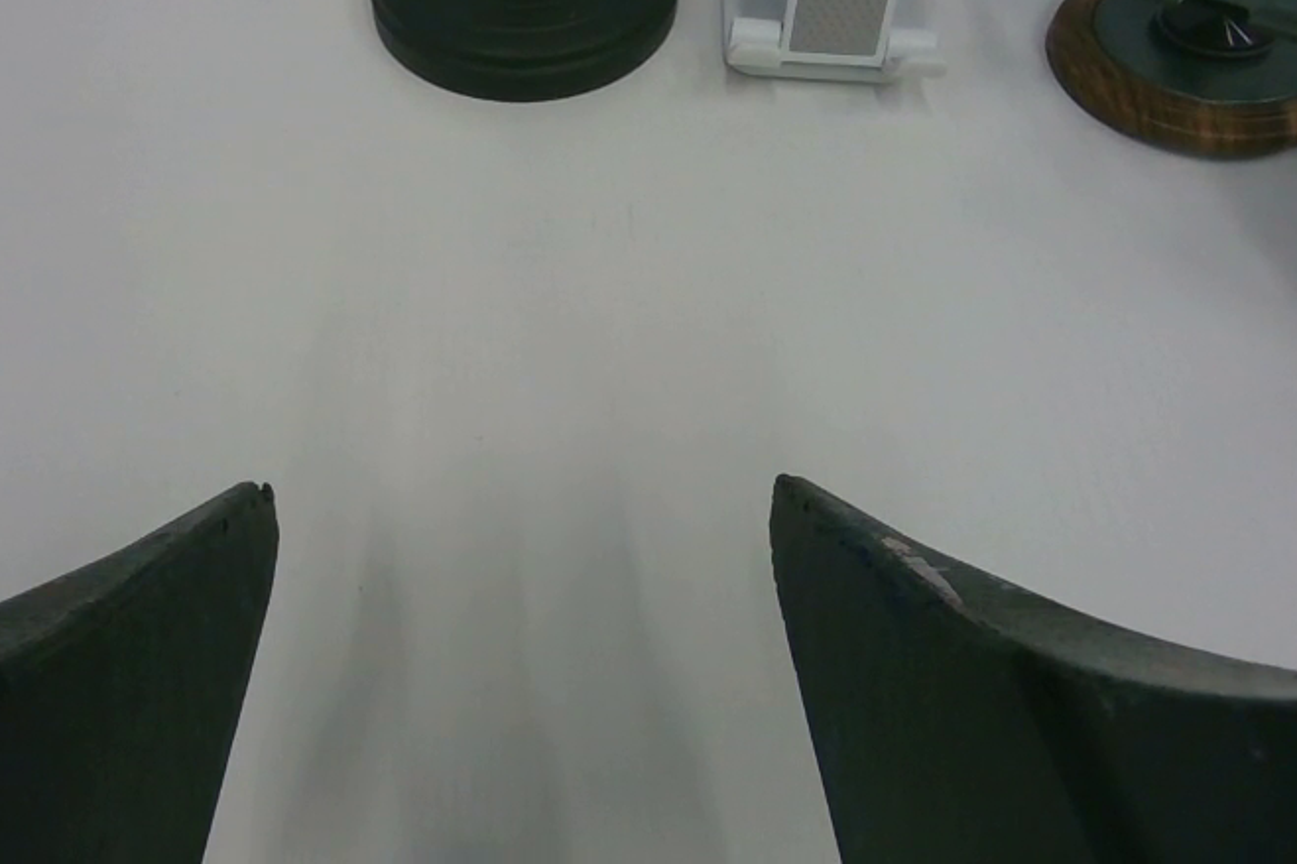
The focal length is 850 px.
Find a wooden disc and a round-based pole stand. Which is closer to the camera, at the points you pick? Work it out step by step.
Wooden disc: at (1199, 126), depth ≈ 26.4 cm
Round-based pole stand: at (522, 2), depth ≈ 29.3 cm
Depths: 26.4 < 29.3
Answer: wooden disc
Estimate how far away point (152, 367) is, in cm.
24.1
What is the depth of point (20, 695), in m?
0.075
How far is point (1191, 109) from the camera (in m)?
0.264
